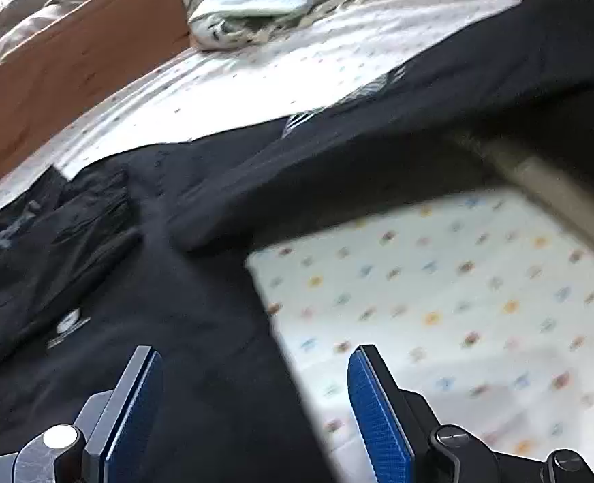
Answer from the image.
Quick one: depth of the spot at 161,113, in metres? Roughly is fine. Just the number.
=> 0.48
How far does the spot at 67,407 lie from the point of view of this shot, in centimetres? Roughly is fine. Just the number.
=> 23
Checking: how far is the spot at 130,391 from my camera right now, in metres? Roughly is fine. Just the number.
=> 0.09
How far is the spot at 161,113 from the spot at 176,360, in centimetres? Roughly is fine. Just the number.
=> 35
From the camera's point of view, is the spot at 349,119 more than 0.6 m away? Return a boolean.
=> False
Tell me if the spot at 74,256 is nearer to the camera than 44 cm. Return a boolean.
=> True
